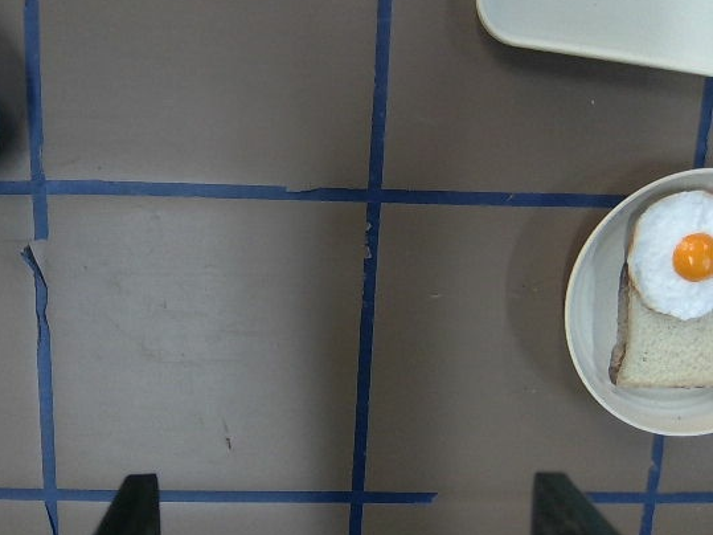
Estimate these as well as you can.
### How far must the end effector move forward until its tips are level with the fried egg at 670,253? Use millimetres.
281 mm

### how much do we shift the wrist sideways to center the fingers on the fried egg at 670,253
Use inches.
Right by 9.9 in

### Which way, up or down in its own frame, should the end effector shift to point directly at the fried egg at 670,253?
Up

